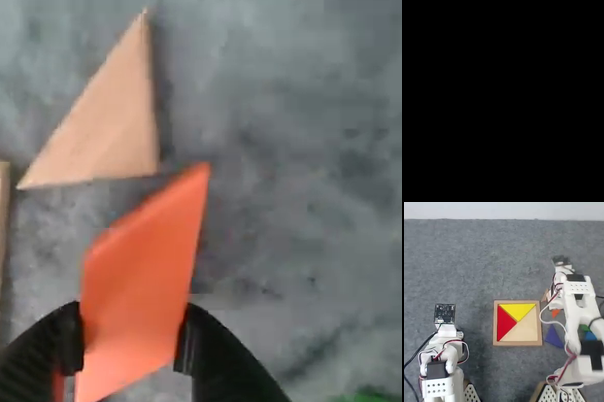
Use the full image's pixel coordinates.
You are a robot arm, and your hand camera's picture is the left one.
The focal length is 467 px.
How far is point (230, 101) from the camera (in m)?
0.108
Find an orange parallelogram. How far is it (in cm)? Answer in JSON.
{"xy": [141, 276], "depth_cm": 10.8}
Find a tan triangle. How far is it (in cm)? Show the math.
Location: (106, 125)
Endpoints: (79, 96), (159, 152)
Apparent span = √((159 − 79)² + (152 − 96)²) = 98 px
Actual span ≈ 2.2 cm
Distance = focal length × actual span / apparent span = 467 × 2.2 / 98 = 10.5 cm
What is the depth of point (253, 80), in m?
0.106
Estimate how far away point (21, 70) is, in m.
0.106
